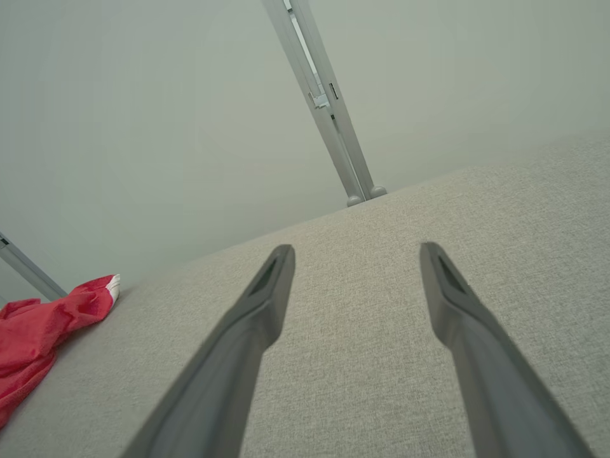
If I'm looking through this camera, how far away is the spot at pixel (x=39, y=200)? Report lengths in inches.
35.9 inches.
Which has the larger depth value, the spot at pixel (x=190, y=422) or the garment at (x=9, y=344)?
The garment at (x=9, y=344).
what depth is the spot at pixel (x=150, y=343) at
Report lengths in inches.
15.2 inches.
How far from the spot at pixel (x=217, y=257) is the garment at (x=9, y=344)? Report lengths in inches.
11.4 inches.
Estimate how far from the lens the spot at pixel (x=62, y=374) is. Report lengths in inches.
16.7 inches.
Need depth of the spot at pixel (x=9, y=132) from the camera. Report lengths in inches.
32.2 inches.
